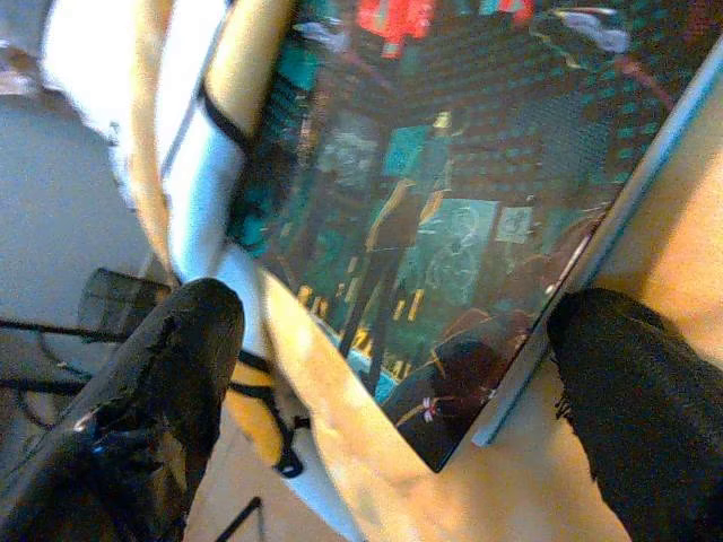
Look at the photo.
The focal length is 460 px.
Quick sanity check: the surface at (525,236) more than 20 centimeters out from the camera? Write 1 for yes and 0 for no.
0

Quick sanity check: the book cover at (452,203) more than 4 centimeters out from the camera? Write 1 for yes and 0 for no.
1

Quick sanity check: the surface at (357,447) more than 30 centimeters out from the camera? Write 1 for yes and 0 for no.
0

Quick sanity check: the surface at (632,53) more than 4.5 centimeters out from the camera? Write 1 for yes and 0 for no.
1

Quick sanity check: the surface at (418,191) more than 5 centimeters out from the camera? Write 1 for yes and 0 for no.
1

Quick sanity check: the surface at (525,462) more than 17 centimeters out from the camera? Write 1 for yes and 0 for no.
0

